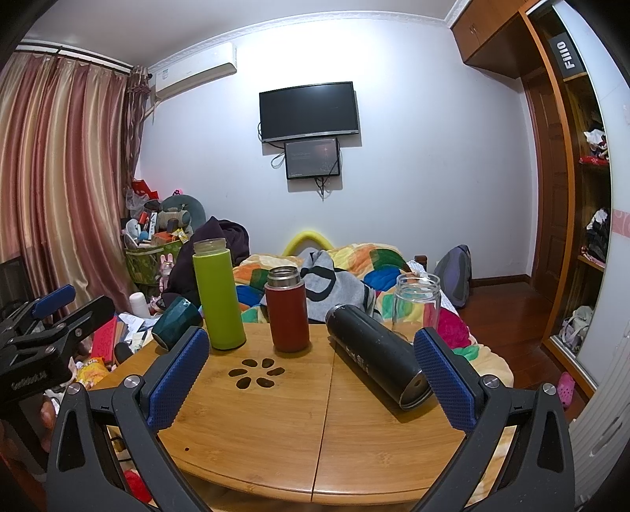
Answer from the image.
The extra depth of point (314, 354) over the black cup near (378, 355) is 99 mm.
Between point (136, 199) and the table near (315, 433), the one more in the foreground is the table near (315, 433).
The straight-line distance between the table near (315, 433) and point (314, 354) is 155 mm.
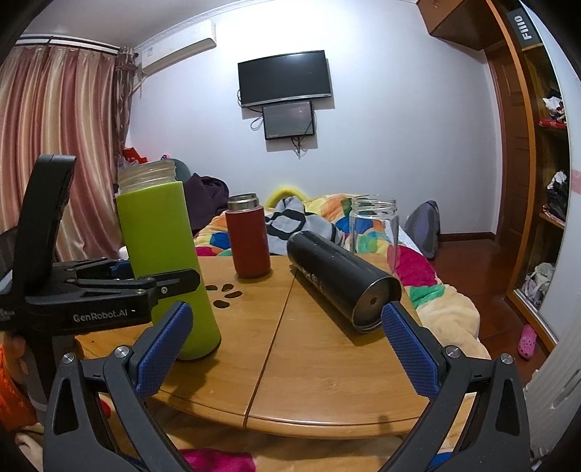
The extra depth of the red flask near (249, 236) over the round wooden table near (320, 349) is 136 mm.
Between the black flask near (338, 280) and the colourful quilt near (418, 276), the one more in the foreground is the black flask.
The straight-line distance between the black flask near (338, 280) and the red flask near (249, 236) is 160 mm.
